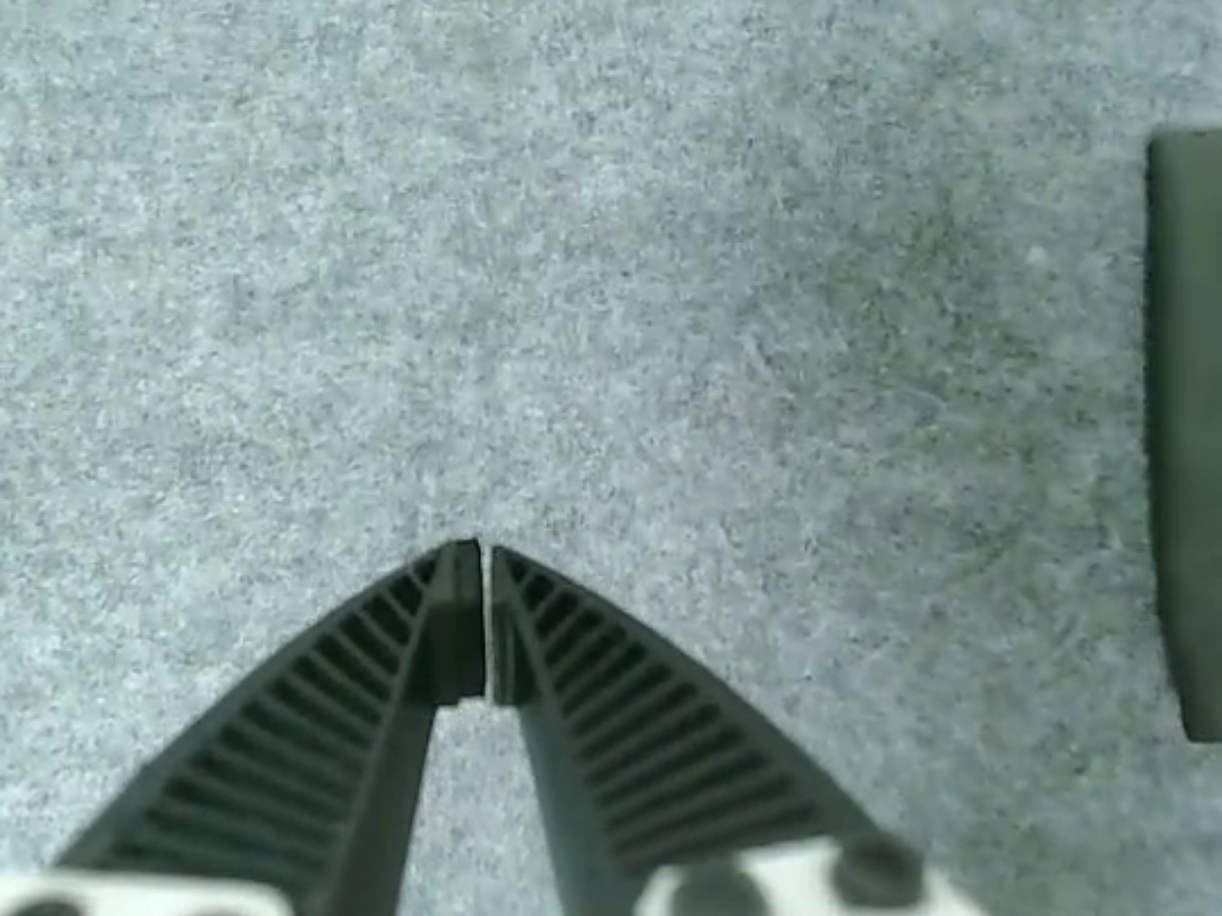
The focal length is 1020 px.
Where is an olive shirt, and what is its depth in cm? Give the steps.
Pixel: (1211, 427)
Endpoints: (1206, 130), (1206, 742)
Size in the image = 742 - 130 = 612 px
True size ≈ 16.5 cm
Depth = focal length * true size / size in the image = 1020 * 16.5 / 612 = 27.5 cm
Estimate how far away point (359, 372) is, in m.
0.296
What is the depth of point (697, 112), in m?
0.295
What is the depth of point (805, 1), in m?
0.294
